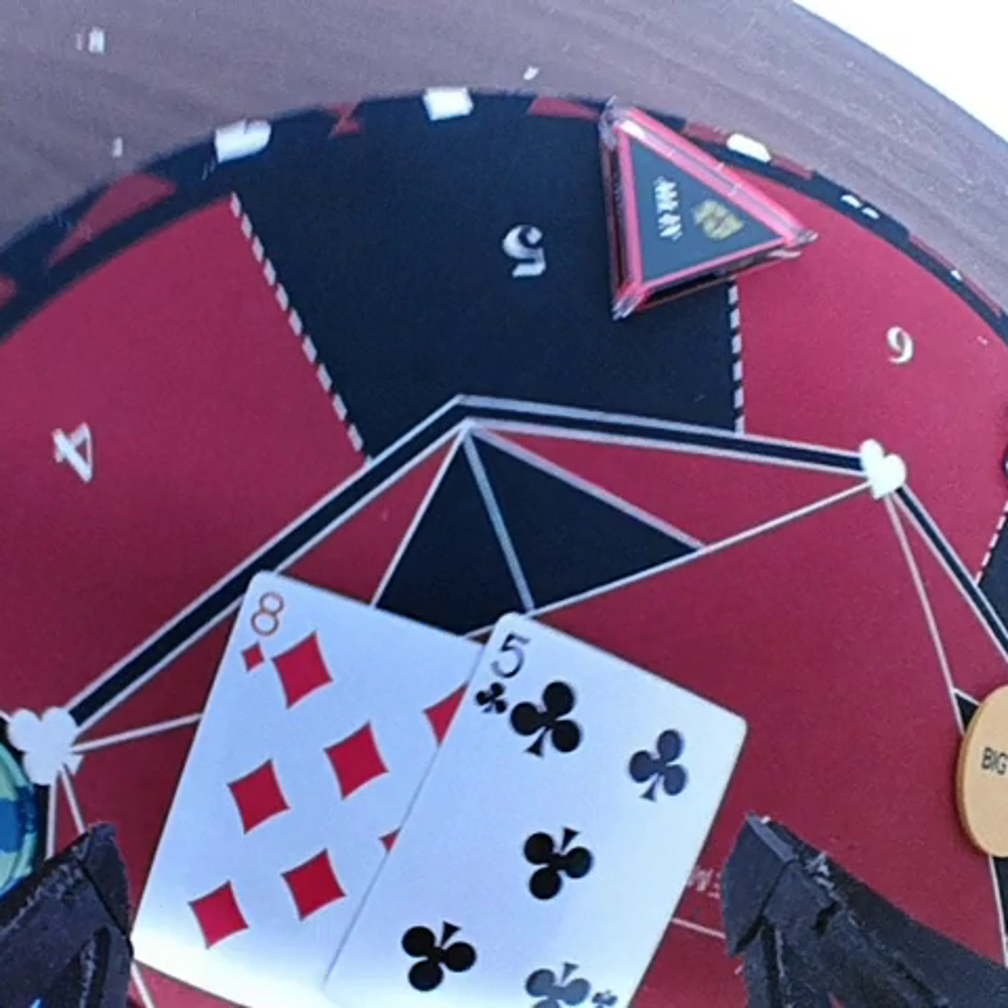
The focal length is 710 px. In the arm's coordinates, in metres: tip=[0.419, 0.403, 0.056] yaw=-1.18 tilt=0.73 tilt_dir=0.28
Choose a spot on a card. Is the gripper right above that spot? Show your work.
Card: pixel (534, 872)
Where the gripper would land: (415, 840)
Error right in the picture: about 0.023 m
Error up in the picture: about -0.007 m
Picture right, in the arm's axes = (cos(yaw), sin(yaw)) = (cos(-1.18), sin(-1.18)) = (0.381, -0.925)
Picture up, in the arm's axes = (-sin(yaw), cos(yaw)) = (0.925, 0.381)
Move = error right * picture right + error up * picture up = 0.023 * (0.381, -0.925) + (-0.007) * (0.925, 0.381) = (0.002, -0.024) m
Target = tip + move = (0.419, 0.403) + (0.002, -0.024) = (0.421, 0.379) m
Length of the move = sqrt(0.002^2 + (-0.024)^2) = 0.024 m
Lined up (within 0.02 m)? 0.024 >= 0.02, so no
